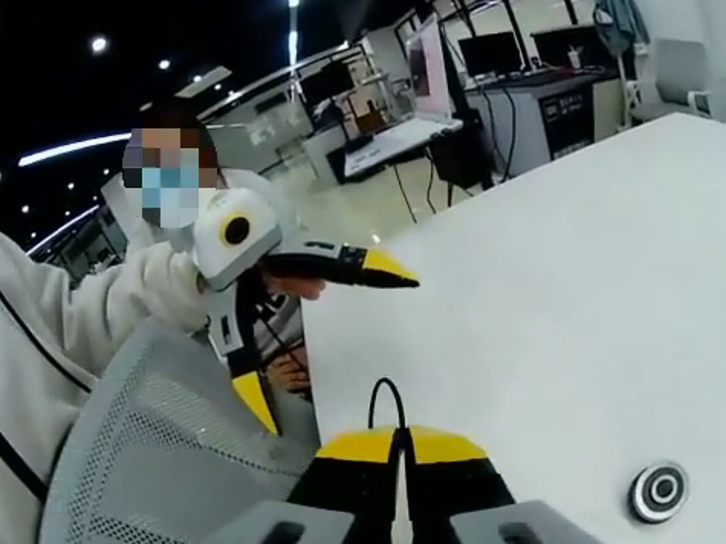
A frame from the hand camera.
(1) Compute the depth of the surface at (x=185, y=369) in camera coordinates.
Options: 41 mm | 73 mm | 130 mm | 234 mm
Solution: 234 mm
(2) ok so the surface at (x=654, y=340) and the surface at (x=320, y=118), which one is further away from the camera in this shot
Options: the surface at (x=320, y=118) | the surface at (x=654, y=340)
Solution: the surface at (x=320, y=118)
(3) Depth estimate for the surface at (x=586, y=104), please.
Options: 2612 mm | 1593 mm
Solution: 1593 mm
